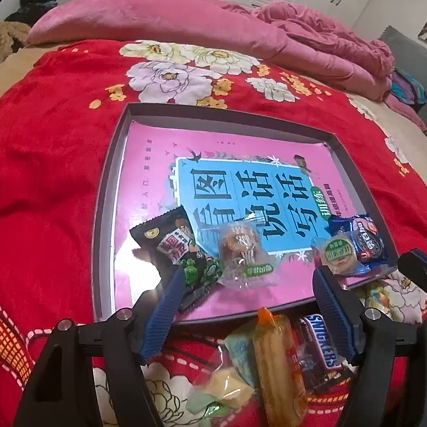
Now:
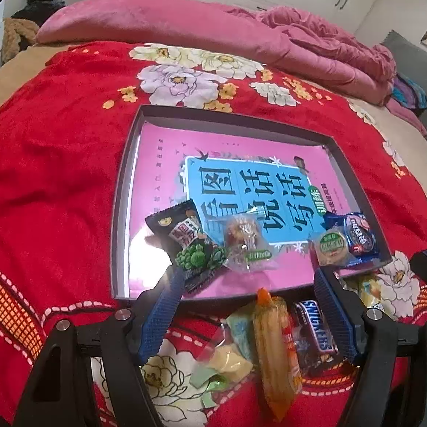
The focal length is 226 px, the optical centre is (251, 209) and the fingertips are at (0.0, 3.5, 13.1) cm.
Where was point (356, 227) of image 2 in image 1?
[364, 231]
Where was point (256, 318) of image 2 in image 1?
[257, 340]
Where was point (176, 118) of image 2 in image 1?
[166, 116]
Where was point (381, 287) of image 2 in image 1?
[389, 294]
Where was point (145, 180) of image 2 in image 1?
[132, 185]
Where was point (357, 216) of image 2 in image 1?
[363, 219]
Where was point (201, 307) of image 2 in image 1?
[195, 327]
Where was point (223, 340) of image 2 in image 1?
[221, 364]
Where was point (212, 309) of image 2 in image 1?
[208, 329]
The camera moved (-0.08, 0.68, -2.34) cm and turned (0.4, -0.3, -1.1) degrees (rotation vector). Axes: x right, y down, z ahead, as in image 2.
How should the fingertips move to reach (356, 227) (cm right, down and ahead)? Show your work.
Match in image 1: (364, 231)
Lens distortion: too large to triangulate
Estimated depth ≈ 25.5 cm
Right of the camera ≈ 12.9 cm
Down from the camera ≈ 2.1 cm
From the fingertips = (right, down, depth) - fingertips = (12.9, 2.1, 25.5) - (0.0, 3.5, 13.1) = (12.9, -1.4, 12.4) cm
Would the fingertips close on that exact spot? no
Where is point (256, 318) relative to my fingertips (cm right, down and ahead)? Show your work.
Match in image 1: (257, 340)
Lens distortion: too large to triangulate
Estimated depth ≈ 15.3 cm
Right of the camera ≈ 0.4 cm
Down from the camera ≈ 8.0 cm
From the fingertips = (right, down, depth) - fingertips = (0.4, 8.0, 15.3) - (0.0, 3.5, 13.1) = (0.4, 4.5, 2.2) cm
Would the fingertips close on that exact spot? no
